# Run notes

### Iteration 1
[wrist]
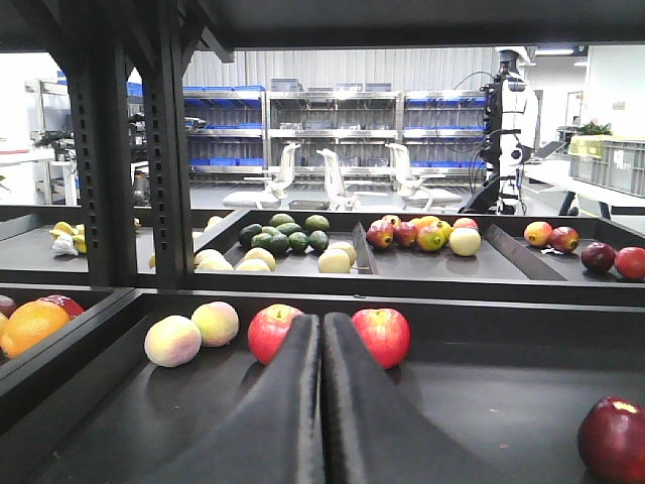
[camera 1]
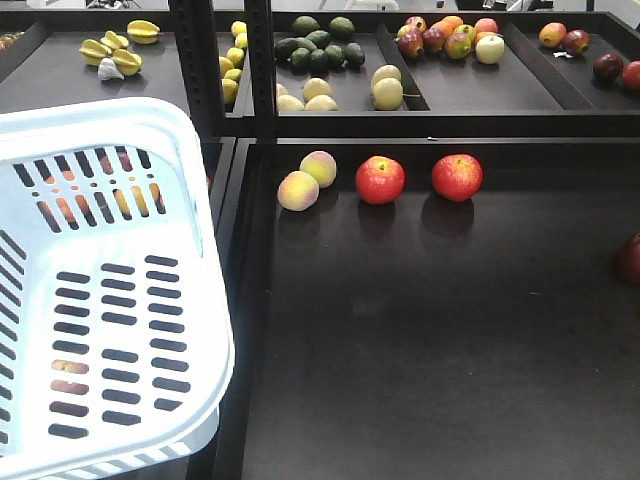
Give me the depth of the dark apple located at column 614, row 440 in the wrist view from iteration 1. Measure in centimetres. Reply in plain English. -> Depth: 49.6 centimeters.
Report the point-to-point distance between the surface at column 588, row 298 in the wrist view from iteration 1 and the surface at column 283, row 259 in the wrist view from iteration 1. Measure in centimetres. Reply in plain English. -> Around 72.1 centimeters.

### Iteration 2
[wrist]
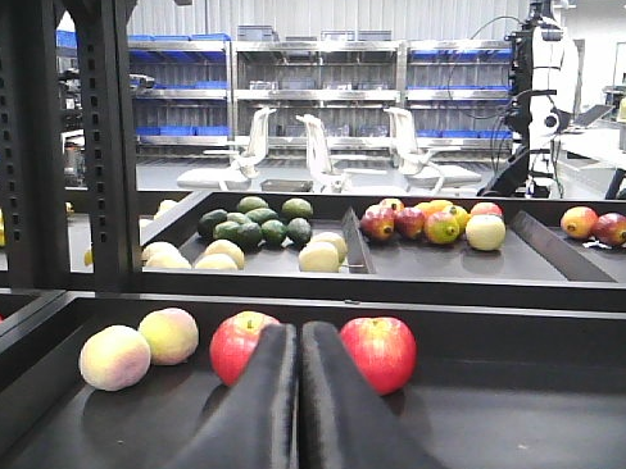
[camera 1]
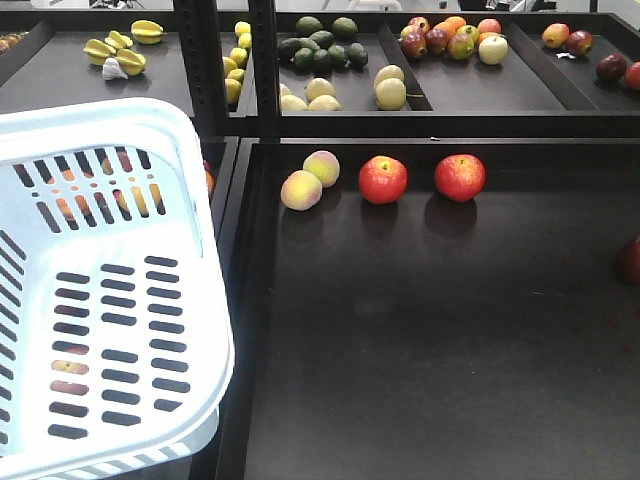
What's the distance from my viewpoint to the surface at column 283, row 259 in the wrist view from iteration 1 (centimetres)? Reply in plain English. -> 133.8 centimeters, roughly.
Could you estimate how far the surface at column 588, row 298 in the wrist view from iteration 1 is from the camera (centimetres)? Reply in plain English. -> It's about 93.0 centimeters away.
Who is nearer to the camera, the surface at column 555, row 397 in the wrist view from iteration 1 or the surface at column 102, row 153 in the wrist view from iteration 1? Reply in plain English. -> It looks like the surface at column 555, row 397 in the wrist view from iteration 1 is nearer.
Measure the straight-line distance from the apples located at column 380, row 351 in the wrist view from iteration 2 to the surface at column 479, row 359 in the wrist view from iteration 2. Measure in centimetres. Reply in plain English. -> Looks like 19.8 centimeters.
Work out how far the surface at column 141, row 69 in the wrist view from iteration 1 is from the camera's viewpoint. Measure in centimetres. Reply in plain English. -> Estimated at 83.0 centimeters.
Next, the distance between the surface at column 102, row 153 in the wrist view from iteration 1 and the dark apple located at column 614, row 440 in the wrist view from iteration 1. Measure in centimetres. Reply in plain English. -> I'd say 87.0 centimeters.
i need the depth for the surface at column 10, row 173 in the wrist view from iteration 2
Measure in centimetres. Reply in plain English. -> Roughly 89.8 centimeters from the viewpoint.
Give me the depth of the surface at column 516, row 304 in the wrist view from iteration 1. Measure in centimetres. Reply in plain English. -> 85.1 centimeters, roughly.
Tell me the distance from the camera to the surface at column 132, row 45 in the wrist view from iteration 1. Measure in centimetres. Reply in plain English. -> Around 79.4 centimeters.
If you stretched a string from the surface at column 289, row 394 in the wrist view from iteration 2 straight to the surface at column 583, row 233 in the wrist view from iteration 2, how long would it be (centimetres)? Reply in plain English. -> Roughly 151.5 centimeters in a straight line.
